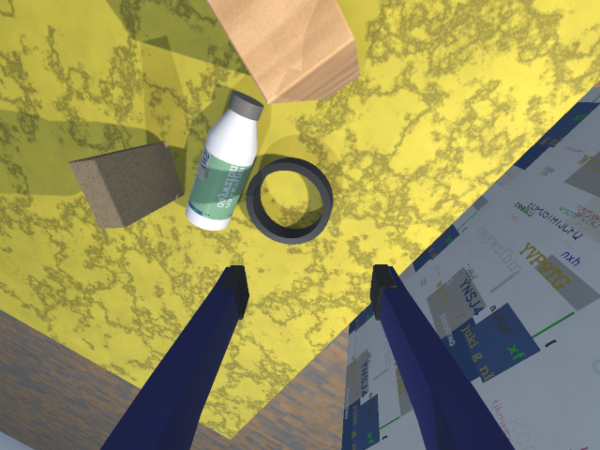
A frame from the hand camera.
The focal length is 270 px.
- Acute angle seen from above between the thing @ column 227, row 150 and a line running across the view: 64 degrees
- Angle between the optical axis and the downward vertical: 28 degrees
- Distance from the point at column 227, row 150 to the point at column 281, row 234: 10.9 cm
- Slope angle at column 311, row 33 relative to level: 0 degrees
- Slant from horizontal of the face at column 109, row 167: 90 degrees
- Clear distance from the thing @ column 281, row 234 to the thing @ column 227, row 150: 0.5 cm
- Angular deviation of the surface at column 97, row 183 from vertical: 90 degrees
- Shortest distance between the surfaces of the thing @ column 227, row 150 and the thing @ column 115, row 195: 2.1 cm
